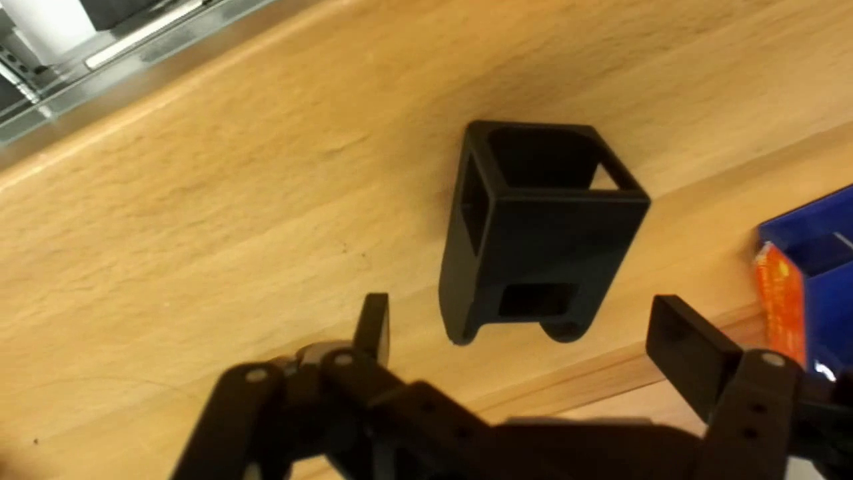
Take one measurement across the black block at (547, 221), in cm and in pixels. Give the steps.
Real size ~ 6.5 cm
Edge pixels: (531, 323), (564, 124)
Apparent size = sqrt((564 - 531)**2 + (323 - 124)**2) = 202 px
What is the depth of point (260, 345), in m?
0.221
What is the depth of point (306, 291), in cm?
20.2
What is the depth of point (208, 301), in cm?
19.9
